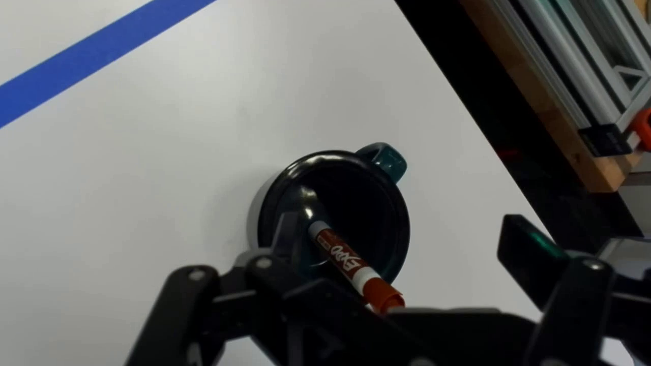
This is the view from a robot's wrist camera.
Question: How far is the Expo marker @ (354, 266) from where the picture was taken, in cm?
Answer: Roughly 23.7cm from the viewpoint.

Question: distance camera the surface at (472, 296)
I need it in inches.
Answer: I'd estimate 14.7in.

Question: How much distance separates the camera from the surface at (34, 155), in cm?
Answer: Maybe 26.3cm.

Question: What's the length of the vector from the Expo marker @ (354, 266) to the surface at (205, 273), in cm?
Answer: About 14.2cm, straight-line.

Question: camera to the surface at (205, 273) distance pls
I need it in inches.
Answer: Its depth is about 4.2in.

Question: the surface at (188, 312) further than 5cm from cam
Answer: yes

